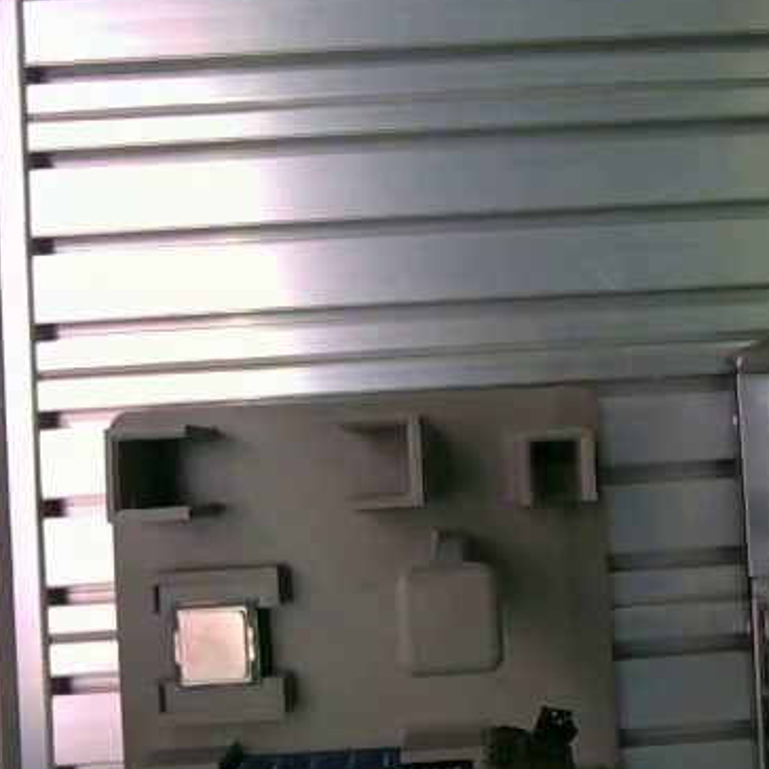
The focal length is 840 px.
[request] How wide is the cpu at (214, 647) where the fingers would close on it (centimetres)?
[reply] 3.5 cm
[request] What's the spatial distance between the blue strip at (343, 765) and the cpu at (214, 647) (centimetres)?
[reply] 7.5 cm
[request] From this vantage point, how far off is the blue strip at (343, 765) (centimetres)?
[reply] 35.6 cm
